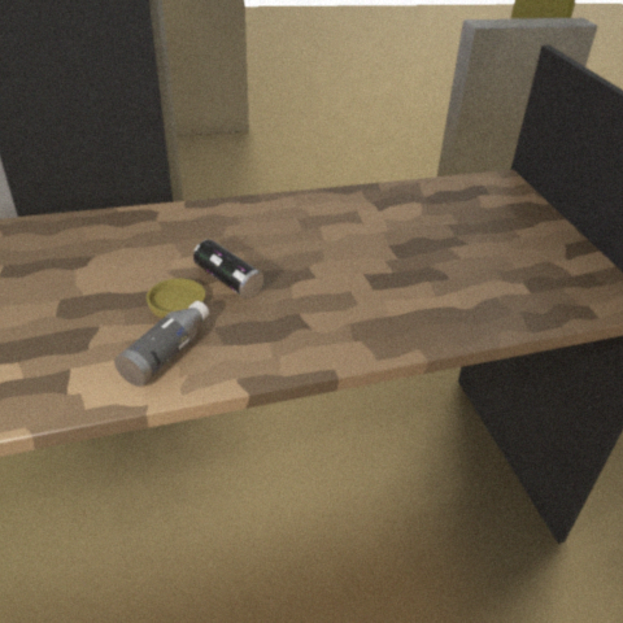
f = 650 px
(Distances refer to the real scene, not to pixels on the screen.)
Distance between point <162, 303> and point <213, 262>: 0.109 m
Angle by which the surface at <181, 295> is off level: 0 deg
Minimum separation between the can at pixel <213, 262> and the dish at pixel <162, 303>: 0.030 m
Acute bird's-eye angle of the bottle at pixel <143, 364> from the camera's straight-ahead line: 28 deg
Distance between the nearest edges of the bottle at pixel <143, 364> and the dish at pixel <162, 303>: 0.009 m
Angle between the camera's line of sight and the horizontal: 40 deg
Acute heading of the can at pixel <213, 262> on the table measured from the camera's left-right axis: 45 deg
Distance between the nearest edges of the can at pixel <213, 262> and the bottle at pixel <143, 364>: 0.073 m
